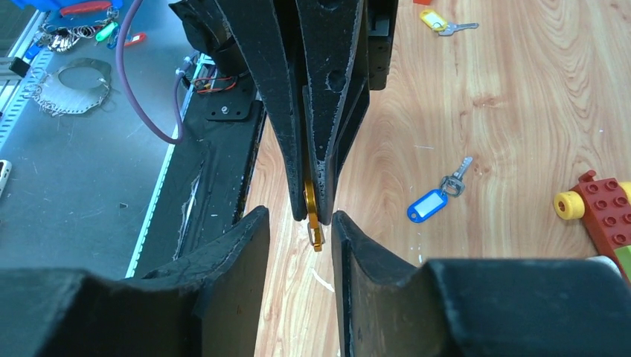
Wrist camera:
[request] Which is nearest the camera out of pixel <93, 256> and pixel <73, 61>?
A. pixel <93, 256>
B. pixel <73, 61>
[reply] A.
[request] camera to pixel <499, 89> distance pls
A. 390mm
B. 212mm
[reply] A.
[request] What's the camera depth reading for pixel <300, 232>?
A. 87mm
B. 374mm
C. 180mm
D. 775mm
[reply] B.
